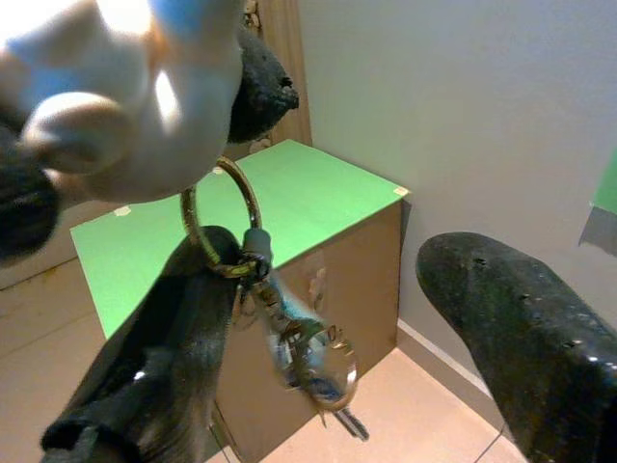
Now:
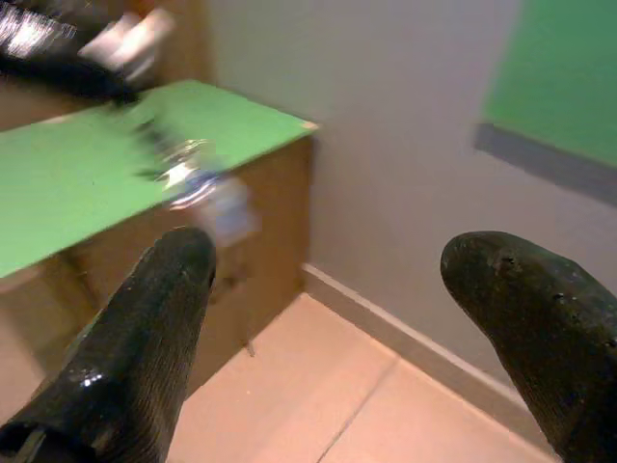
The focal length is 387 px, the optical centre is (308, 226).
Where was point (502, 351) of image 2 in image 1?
on the gripper
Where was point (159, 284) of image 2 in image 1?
on the gripper
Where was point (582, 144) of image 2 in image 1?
out of view
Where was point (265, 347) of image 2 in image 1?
[354, 403]
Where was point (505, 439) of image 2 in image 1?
out of view
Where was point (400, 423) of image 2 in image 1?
out of view
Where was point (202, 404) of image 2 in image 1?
[291, 455]
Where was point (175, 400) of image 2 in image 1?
on the gripper
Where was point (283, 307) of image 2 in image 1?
[374, 361]
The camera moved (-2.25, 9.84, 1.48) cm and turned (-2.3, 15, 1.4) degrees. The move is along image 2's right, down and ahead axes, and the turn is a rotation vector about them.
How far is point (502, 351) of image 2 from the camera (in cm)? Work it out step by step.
In image 1: it moves with the camera, so can't triangulate
Estimated depth: about 8.4 cm
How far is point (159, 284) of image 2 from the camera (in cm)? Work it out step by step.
In image 1: it moves with the camera, so can't triangulate
Estimated depth: about 7.0 cm
